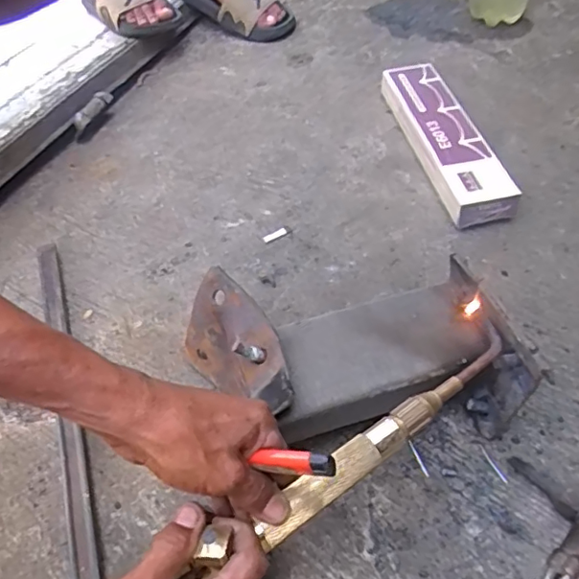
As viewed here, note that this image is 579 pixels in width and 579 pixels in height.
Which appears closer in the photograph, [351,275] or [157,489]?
[157,489]

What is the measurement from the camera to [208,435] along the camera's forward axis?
34.3 cm

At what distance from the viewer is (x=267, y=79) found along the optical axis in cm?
98.5

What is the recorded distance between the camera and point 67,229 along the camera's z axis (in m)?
0.795

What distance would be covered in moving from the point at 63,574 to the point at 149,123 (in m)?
0.705

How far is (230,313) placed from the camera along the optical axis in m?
0.538

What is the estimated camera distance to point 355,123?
2.834 feet

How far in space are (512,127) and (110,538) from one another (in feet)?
2.460

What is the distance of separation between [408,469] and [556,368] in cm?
20.4

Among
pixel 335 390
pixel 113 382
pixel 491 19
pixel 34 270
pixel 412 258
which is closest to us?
pixel 113 382

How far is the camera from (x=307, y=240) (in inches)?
28.34

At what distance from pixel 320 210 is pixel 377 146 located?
15.3cm

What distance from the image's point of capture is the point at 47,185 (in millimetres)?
876

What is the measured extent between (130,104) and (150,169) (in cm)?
21.7

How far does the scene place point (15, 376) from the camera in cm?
30.0

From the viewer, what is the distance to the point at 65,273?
0.727 metres

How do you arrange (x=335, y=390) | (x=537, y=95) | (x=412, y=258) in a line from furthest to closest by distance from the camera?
(x=537, y=95)
(x=412, y=258)
(x=335, y=390)

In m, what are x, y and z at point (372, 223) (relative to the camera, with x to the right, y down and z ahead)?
(0.109, -0.086, 0.729)

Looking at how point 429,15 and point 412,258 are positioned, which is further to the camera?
point 429,15

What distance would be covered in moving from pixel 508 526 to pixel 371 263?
0.325m

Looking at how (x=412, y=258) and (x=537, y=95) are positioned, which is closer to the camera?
(x=412, y=258)

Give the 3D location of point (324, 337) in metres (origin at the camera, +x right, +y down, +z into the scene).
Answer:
(0.034, 0.047, 0.535)

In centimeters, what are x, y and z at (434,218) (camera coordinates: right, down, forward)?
(19.0, -9.3, 72.7)
